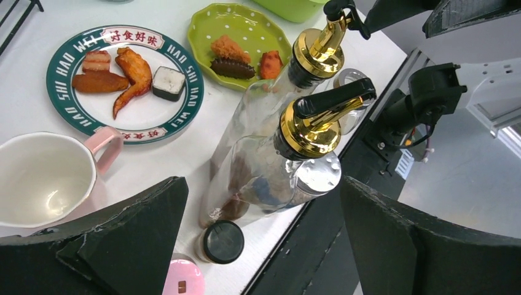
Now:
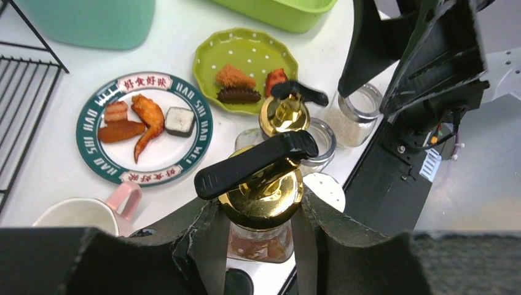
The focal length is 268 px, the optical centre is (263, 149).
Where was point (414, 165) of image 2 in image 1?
[391, 162]
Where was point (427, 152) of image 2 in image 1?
[403, 152]
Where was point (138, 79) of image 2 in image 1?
[126, 32]
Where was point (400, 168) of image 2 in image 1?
[379, 163]
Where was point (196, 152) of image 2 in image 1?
[183, 117]
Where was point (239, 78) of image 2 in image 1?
[235, 51]
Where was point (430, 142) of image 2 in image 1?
[405, 144]
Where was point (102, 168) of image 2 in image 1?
[74, 117]
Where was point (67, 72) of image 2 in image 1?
[42, 10]
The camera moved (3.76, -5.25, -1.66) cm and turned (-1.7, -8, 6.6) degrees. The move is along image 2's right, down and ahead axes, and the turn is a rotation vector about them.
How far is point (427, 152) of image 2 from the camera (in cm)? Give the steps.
Same point in image 1: (403, 152)
Lens distortion: small
Without the rotation = (403, 152) rotated by (1.7, 8, -6.6) degrees = (454, 124)
Disparity in y = 124 - 152 = -28 px
Pixels from centre = 124 - 149 = -25 px
Depth = (focal length * move down - pixels from centre * move ahead) / disparity = (268 * (-5.25) - (-25) * (-1.66)) / (-28) = (-1407 - 41.5) / (-28) = -1448.5 / (-28) = 51.7 cm
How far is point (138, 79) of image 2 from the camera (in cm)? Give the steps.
Same point in image 1: (126, 32)
Lens distortion: small
Without the rotation = (126, 32) rotated by (1.7, 8, -6.6) degrees = (157, 44)
Disparity in y = 44 - 79 = -35 px
Pixels from centre = 44 - 149 = -105 px
Depth = (focal length * move down - pixels from centre * move ahead) / disparity = (268 * (-5.25) - (-105) * (-1.66)) / (-35) = (-1407 - 174.3) / (-35) = -1581.3 / (-35) = 45.2 cm
